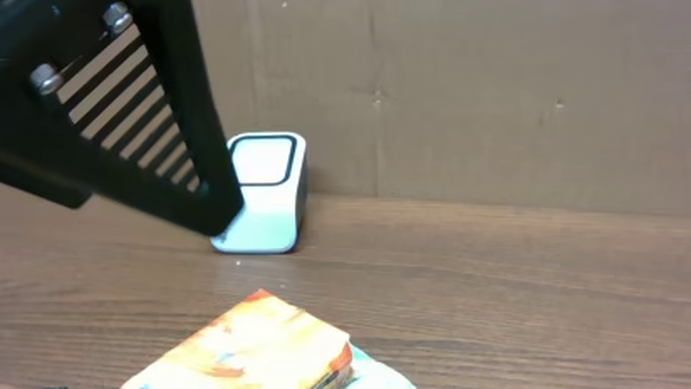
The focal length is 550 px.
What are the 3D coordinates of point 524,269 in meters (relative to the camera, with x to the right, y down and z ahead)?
(0.160, 0.067, 0.486)

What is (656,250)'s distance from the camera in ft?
1.65

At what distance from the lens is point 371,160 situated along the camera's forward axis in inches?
25.15

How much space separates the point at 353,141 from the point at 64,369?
1.243 ft

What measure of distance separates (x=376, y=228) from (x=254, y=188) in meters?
0.14

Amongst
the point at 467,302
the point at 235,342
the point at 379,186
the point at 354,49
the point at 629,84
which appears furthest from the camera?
the point at 379,186

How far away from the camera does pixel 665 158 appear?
54.4cm

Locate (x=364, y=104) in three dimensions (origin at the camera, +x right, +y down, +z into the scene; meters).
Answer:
(0.021, -0.100, 0.617)

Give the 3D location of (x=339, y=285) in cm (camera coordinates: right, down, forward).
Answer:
(-0.5, 8.0, 47.4)

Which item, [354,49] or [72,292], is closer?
[72,292]

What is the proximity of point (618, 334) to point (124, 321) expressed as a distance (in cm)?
38.5

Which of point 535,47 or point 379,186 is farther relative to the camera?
point 379,186

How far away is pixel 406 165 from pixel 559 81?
0.18 m

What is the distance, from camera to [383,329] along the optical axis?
16.33 inches

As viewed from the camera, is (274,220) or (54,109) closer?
(54,109)

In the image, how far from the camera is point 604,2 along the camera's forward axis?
51.1 centimetres

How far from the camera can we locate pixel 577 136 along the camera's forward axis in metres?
0.56

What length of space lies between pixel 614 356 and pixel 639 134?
263mm

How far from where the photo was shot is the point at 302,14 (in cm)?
60.0

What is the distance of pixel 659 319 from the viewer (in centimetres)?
41.0

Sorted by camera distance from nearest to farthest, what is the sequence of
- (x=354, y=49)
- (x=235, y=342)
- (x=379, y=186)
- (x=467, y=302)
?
(x=235, y=342) → (x=467, y=302) → (x=354, y=49) → (x=379, y=186)

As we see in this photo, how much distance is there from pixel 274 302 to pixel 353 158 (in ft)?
1.43

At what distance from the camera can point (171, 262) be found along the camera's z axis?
528mm
